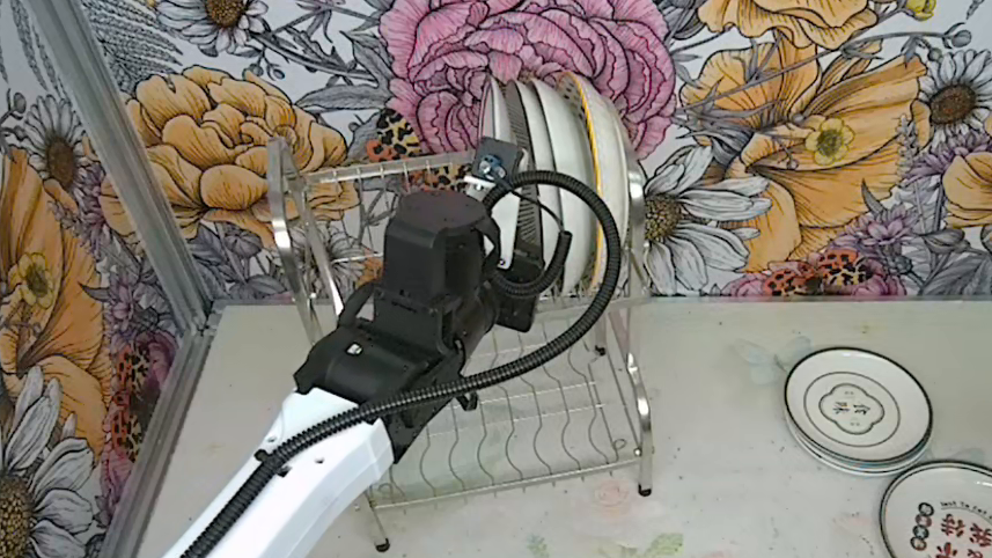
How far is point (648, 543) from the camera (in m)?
0.998
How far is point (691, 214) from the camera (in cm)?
117.0
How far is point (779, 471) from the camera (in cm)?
107.1
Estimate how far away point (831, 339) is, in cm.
120.7
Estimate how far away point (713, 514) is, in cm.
102.1
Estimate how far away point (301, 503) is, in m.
0.494
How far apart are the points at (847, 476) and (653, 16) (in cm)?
56.7
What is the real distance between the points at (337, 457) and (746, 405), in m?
0.724
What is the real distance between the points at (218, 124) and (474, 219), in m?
0.650
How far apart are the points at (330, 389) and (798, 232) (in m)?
0.818
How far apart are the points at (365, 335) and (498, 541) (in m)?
0.479
